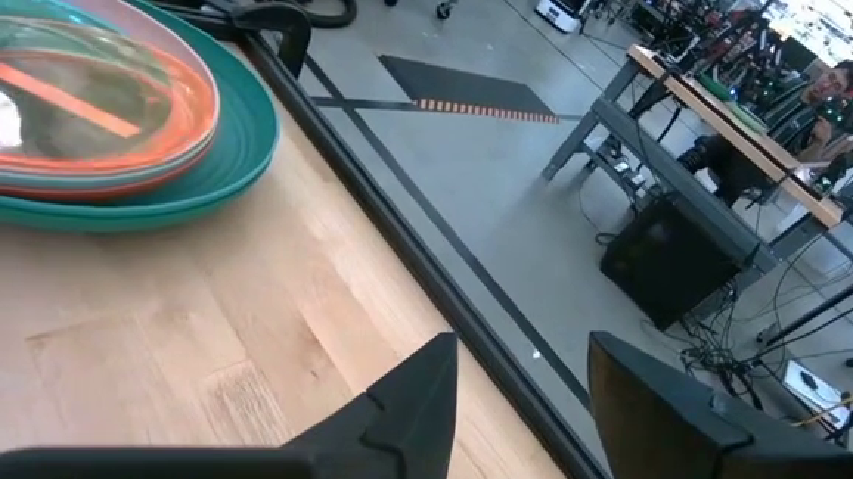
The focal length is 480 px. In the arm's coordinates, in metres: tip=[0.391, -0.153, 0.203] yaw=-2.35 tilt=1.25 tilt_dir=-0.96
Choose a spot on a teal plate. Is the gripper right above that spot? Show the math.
Teal plate: at (214, 183)
Going straight down, the gripper lands: below the image
Offset right in the image ≈ -0.127 m
Offset up in the image ≈ 0.222 m
Image right, in the arm's axes = (cos(yaw), sin(yaw)) = (cos(-2.35), sin(-2.35)) = (-0.703, -0.711)
Image up, in the arm's axes = (-sin(yaw), cos(yaw)) = (0.711, -0.703)
Move = offset right × image right + offset up × image up = -0.127 × (-0.703, -0.711) + 0.222 × (0.711, -0.703) = (0.247, -0.066) m
Target = tip + move = (0.391, -0.153) + (0.247, -0.066) = (0.638, -0.219) m
Distance to move = √(0.247² + (-0.066)²) = 0.256 m
Lined up (within 0.02 m)? 0.256 ≥ 0.02, so no
